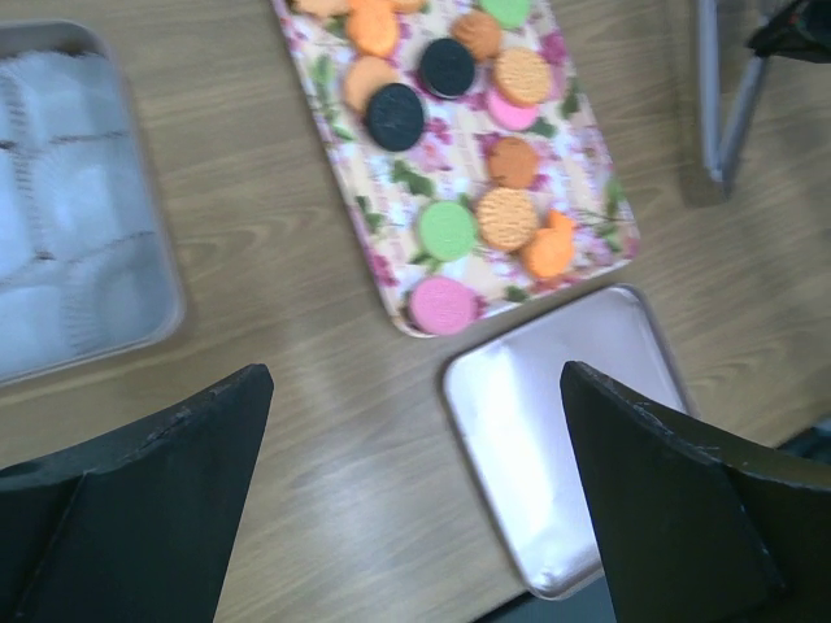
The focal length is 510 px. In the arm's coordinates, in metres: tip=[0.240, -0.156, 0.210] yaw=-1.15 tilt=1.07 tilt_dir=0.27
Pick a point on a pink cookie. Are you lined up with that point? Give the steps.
Pink cookie: pixel (443, 304)
Going straight down, the gripper lands at: (336, 390)
Error right in the image ~ 0.070 m
Error up in the image ~ 0.059 m
Image right, in the arm's axes = (cos(yaw), sin(yaw)) = (cos(-1.15), sin(-1.15)) = (0.408, -0.913)
Image up, in the arm's axes = (-sin(yaw), cos(yaw)) = (0.913, 0.408)
Move = error right * image right + error up * image up = 0.070 * (0.408, -0.913) + 0.059 * (0.913, 0.408) = (0.082, -0.040) m
Target = tip + move = (0.240, -0.156) + (0.082, -0.040) = (0.322, -0.196) m
Length of the move = sqrt(0.082**2 + (-0.040)**2) = 0.091 m
Lined up (within 0.02 m)? 0.091 >= 0.02, so no
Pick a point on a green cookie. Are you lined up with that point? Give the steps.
Green cookie: pixel (446, 223)
Going straight down, the gripper lands at: (336, 390)
Error right in the image ~ 0.074 m
Error up in the image ~ 0.119 m
Image right, in the arm's axes = (cos(yaw), sin(yaw)) = (cos(-1.15), sin(-1.15)) = (0.408, -0.913)
Image up, in the arm's axes = (-sin(yaw), cos(yaw)) = (0.913, 0.408)
Move = error right * image right + error up * image up = 0.074 * (0.408, -0.913) + 0.119 * (0.913, 0.408) = (0.139, -0.019) m
Target = tip + move = (0.240, -0.156) + (0.139, -0.019) = (0.379, -0.175) m
Length of the move = sqrt(0.139**2 + (-0.019)**2) = 0.140 m
Lined up (within 0.02 m)? 0.140 >= 0.02, so no
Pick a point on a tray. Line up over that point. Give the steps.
Tray: pixel (384, 187)
Going straight down, the gripper lands at: (336, 390)
Error right in the image ~ 0.030 m
Error up in the image ~ 0.145 m
Image right, in the arm's axes = (cos(yaw), sin(yaw)) = (cos(-1.15), sin(-1.15)) = (0.408, -0.913)
Image up, in the arm's axes = (-sin(yaw), cos(yaw)) = (0.913, 0.408)
Move = error right * image right + error up * image up = 0.030 * (0.408, -0.913) + 0.145 * (0.913, 0.408) = (0.145, 0.032) m
Target = tip + move = (0.240, -0.156) + (0.145, 0.032) = (0.385, -0.124) m
Length of the move = sqrt(0.145**2 + 0.032**2) = 0.148 m
Already lined up (within 0.02 m)? 0.148 >= 0.02, so no
